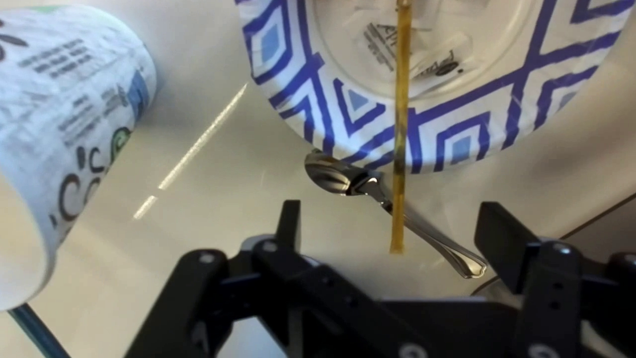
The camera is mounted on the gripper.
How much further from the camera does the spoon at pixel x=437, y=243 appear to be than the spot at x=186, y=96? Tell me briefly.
Close to 6.0 centimeters.
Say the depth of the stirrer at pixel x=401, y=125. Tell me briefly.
About 16.7 centimeters.
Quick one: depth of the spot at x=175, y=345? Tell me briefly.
About 7.9 centimeters from the camera.
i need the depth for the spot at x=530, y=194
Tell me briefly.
The camera is 23.4 centimeters from the spot at x=530, y=194.
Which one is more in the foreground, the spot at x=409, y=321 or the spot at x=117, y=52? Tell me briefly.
It's the spot at x=409, y=321.
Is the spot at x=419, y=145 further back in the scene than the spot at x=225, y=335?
yes
